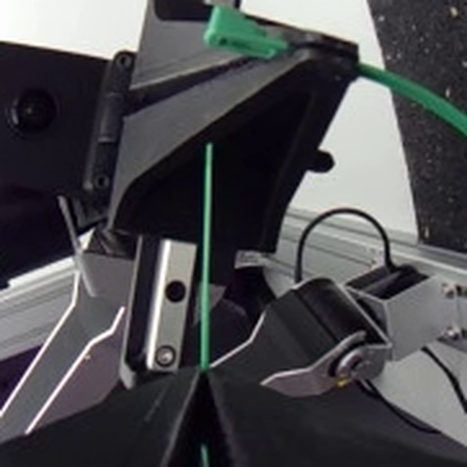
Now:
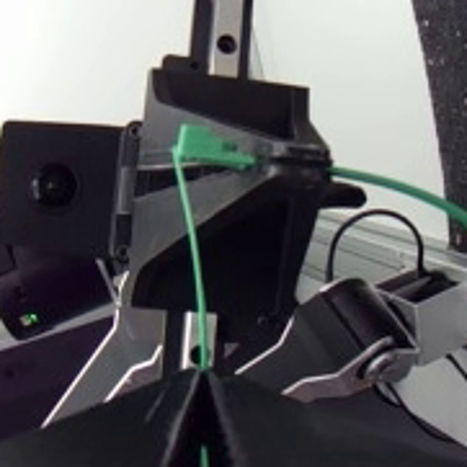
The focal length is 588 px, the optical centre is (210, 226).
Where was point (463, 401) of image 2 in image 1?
[444, 393]
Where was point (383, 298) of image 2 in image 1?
[352, 295]
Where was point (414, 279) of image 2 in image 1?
[383, 276]
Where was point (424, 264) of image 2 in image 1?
[393, 260]
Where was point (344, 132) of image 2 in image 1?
hidden
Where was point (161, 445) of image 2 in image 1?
on the gripper
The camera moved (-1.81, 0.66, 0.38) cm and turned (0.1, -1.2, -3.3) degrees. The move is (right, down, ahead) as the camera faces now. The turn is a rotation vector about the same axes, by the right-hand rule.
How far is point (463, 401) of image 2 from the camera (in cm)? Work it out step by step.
In image 1: (444, 393)
Lens distortion: too large to triangulate
Depth ≈ 55.5 cm
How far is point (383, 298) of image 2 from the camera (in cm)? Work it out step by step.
In image 1: (352, 295)
Lens distortion: too large to triangulate
Depth ≈ 46.7 cm
